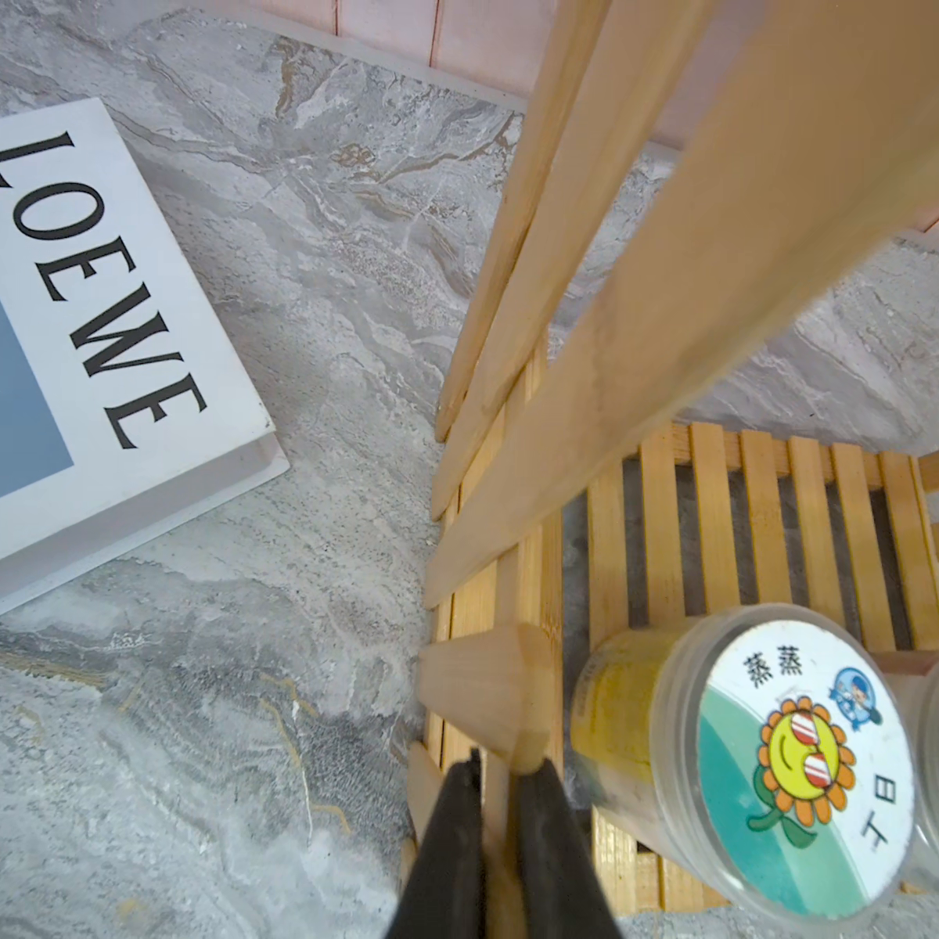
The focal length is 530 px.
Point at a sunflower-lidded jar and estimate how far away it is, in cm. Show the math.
Position in the image: (740, 741)
Edges: (682, 866), (839, 626)
Size in the image = √((839 − 682)² + (866 − 626)²) = 287 px
Real size ≈ 8.1 cm
Distance from the camera = focal length × real size ÷ size in the image = 530 × 8.1 ÷ 287 = 15.0 cm
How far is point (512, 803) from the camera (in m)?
0.082
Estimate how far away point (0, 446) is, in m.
0.185
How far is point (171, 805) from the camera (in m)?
0.202
